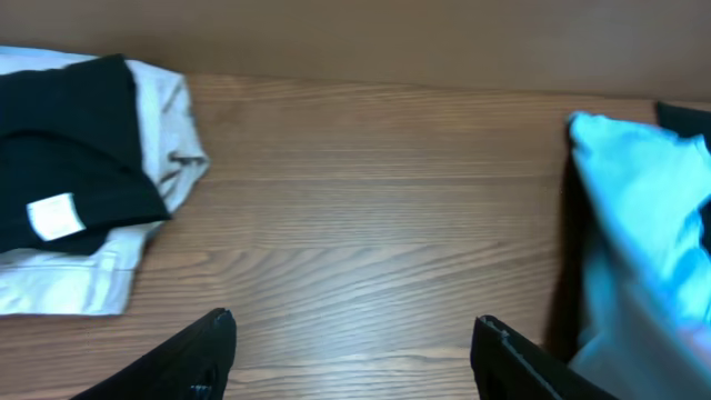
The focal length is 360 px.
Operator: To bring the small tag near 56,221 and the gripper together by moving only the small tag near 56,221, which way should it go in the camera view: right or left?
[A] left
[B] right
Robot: B
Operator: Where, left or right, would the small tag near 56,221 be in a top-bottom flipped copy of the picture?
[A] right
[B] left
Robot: B
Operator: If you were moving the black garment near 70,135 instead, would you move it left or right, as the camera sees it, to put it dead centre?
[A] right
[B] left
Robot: A
